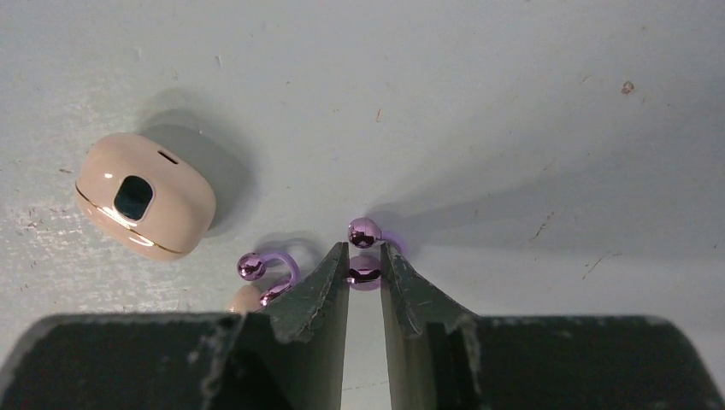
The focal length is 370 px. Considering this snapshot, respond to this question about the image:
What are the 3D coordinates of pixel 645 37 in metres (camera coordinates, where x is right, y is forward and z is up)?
(0.093, 0.120, 0.056)

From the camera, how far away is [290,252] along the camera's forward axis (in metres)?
0.167

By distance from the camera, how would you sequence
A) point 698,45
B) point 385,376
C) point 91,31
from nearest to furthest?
point 698,45 < point 91,31 < point 385,376

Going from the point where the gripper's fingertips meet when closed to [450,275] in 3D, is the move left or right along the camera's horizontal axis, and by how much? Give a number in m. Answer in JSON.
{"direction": "right", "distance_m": 0.038}

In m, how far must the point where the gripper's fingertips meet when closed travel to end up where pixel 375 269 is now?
0.011

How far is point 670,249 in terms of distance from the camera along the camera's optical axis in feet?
0.477

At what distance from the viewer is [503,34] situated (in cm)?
12.5

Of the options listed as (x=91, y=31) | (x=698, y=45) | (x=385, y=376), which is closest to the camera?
(x=698, y=45)

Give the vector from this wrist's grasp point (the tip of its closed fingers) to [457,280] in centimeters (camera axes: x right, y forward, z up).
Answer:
(4.1, 1.3, -1.6)

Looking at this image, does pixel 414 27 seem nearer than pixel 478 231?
Yes

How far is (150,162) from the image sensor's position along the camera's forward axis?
0.458ft

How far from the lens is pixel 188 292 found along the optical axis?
0.184 metres

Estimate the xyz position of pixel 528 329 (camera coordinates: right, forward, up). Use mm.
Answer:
(15, 34, -11)

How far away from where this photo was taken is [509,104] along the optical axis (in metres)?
0.133

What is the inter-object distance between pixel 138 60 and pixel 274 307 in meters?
0.123

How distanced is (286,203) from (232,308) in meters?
0.057

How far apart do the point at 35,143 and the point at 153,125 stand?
6.0 cm

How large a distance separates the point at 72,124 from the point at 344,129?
0.394ft

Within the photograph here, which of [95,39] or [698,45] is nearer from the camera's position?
[698,45]

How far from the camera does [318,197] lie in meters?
0.156

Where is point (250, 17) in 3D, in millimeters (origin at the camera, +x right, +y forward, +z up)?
(-42, 133, 69)

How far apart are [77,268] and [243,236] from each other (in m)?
0.097

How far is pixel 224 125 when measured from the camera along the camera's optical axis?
0.149 metres

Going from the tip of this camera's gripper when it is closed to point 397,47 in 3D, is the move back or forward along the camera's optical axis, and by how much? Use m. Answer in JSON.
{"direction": "back", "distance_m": 0.019}

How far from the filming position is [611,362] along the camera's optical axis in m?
0.032
